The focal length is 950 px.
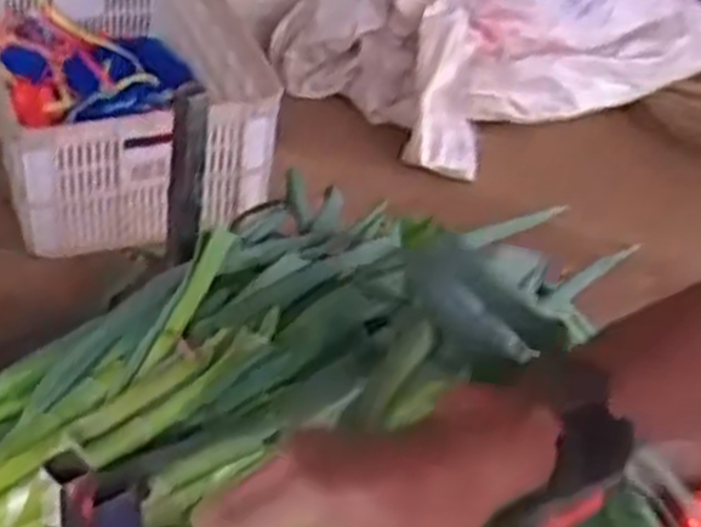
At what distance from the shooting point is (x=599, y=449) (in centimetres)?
44.4

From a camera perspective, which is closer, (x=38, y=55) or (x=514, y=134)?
(x=38, y=55)

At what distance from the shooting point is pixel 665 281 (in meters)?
1.498

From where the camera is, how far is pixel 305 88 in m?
1.998

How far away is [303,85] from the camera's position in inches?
78.72

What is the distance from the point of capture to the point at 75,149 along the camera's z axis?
1.328m

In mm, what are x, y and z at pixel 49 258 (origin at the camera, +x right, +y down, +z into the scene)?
(-448, -12, 1377)

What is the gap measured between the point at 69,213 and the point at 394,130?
0.724 metres

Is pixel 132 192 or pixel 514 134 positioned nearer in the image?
pixel 132 192

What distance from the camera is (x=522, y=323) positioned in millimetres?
656

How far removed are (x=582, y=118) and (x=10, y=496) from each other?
4.889 feet

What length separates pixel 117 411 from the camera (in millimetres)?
707

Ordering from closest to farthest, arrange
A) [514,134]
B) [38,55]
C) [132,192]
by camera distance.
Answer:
[132,192]
[38,55]
[514,134]

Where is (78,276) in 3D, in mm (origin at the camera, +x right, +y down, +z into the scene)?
(-410, 16, 1398)

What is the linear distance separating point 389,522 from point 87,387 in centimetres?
41.2

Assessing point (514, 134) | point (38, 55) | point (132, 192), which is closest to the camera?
point (132, 192)

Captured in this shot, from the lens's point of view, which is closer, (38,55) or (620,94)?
(38,55)

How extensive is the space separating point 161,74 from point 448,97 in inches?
20.00

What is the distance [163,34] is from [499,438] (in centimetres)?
159.9

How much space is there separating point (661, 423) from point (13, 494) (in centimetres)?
41.9

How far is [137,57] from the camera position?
1729 millimetres

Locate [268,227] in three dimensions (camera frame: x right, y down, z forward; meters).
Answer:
(-0.099, -0.040, 1.126)

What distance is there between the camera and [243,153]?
4.719ft
